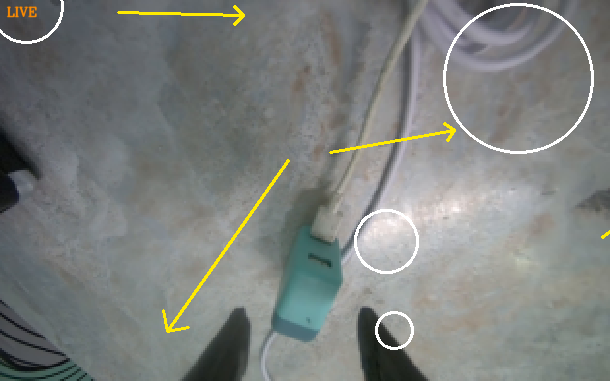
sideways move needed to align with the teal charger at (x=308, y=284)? 4 mm right
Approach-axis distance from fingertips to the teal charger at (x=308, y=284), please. 15 mm
